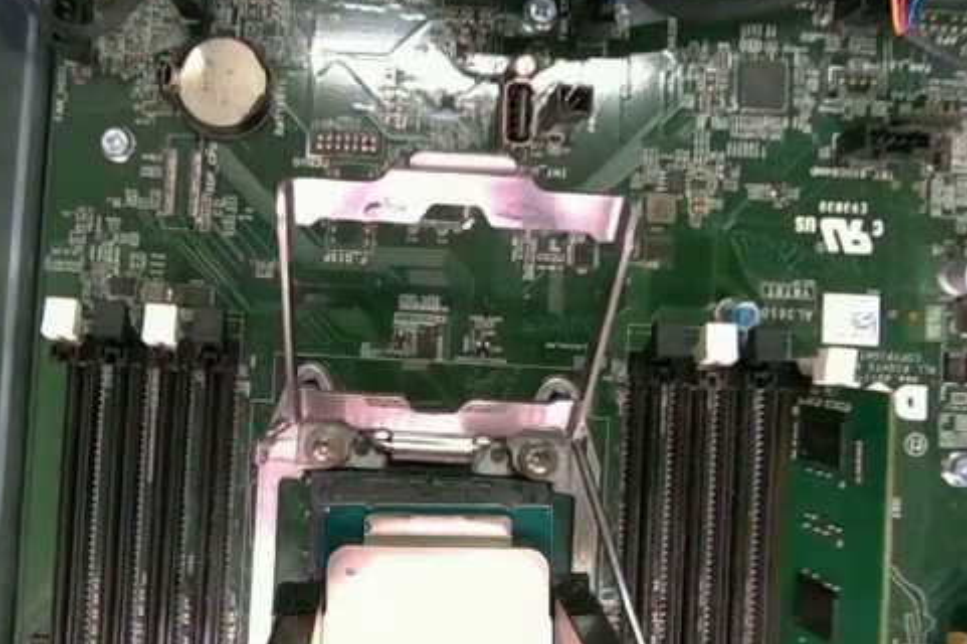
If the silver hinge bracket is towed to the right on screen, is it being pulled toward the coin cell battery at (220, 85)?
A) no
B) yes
A)
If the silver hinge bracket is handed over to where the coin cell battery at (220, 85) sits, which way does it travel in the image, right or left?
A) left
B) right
A)
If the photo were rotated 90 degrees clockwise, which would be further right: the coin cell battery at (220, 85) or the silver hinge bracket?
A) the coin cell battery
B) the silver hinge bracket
A)
